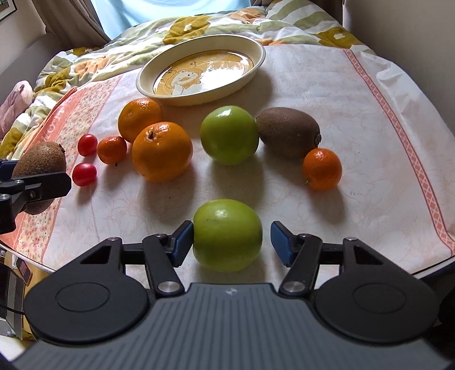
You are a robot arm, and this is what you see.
The scene depth at the green apple at <227, 235> is 11.5 centimeters.
From the image, the width of the green apple at <227, 235> is estimated at 4.1 centimeters.
